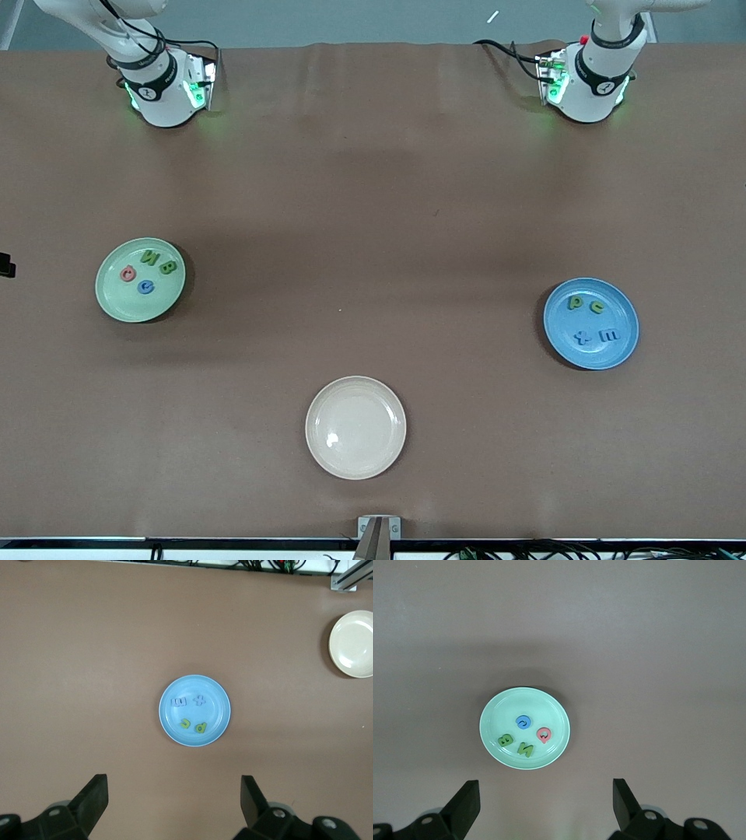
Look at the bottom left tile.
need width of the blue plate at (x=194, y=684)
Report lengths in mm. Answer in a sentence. To fit around the blue plate at (x=194, y=684), the fingers should spread 200 mm.
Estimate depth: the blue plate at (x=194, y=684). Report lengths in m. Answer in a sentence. The blue plate at (x=194, y=684) lies at roughly 0.646 m from the camera.
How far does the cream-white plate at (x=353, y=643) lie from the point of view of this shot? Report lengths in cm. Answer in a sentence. Seen from the camera, the cream-white plate at (x=353, y=643) lies at a depth of 67.5 cm.
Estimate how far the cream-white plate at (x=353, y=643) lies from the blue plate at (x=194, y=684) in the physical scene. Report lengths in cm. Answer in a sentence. The 3D distance between the blue plate at (x=194, y=684) and the cream-white plate at (x=353, y=643) comes to 49.7 cm.
